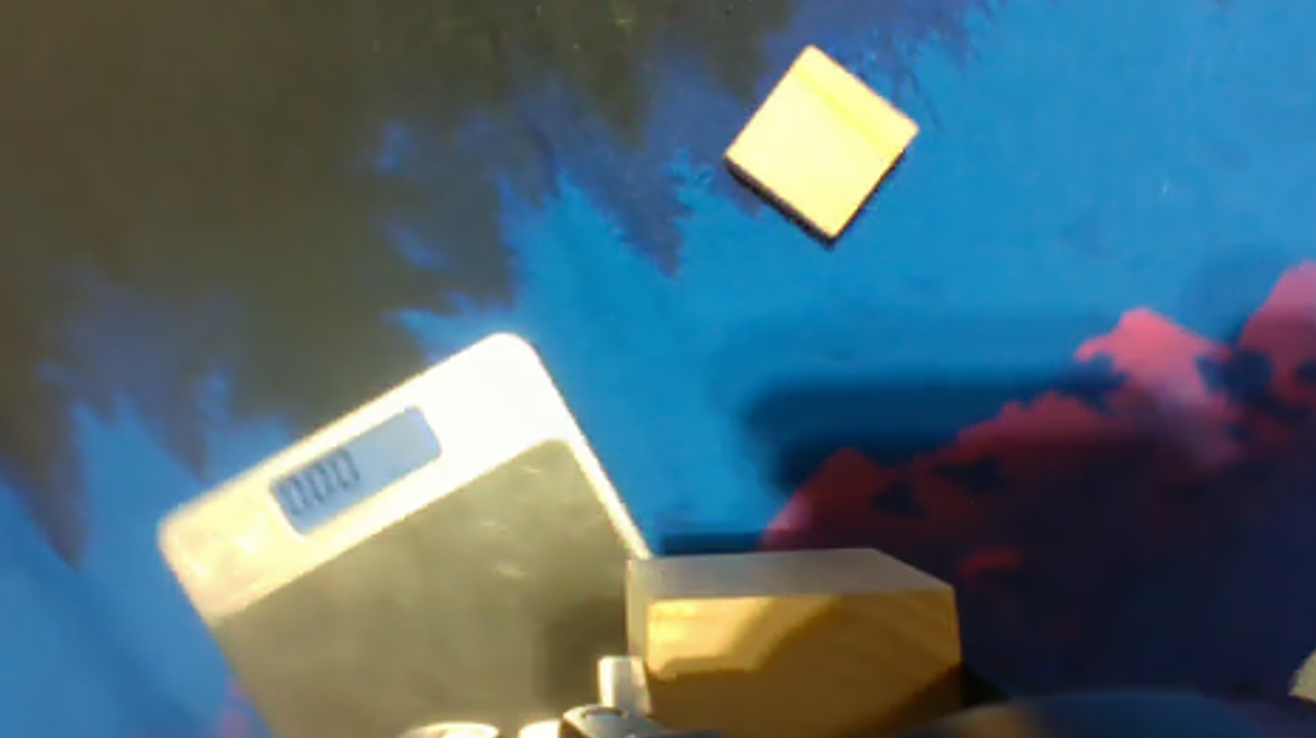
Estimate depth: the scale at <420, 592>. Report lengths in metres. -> About 0.311 m.
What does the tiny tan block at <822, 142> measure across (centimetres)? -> About 3.1 cm.
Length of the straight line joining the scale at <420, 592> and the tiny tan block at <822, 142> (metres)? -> About 0.142 m.
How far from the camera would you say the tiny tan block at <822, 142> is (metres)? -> About 0.277 m.
